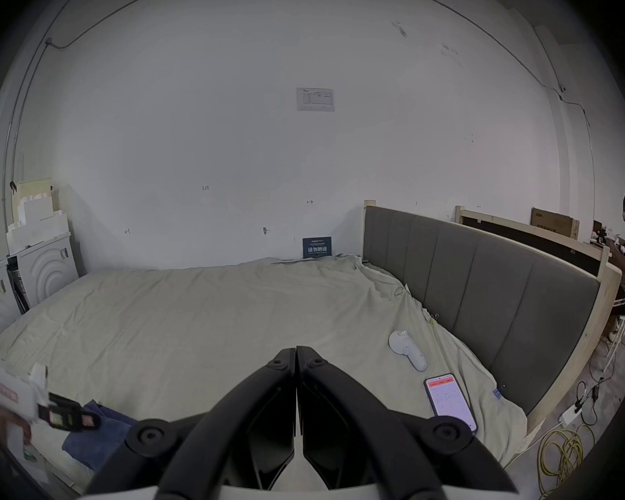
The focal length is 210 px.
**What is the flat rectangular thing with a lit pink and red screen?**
It looks like a smartphone with its screen on.

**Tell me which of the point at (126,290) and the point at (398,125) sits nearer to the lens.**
point at (126,290)

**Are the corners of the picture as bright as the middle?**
No, the corners are darkened, with black vignetting around the edges.

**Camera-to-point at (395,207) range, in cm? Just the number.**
129.5

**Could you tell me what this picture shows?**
A wide-angle view over a bed with a pale greenish-grey sheet and a grey padded headboard in a plain white-walled room, with black gripper jaws in the foreground.

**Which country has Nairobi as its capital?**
Nairobi is the capital of Kenya.

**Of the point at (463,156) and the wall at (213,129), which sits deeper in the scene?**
point at (463,156)

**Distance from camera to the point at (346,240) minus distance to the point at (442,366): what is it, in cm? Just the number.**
91.2

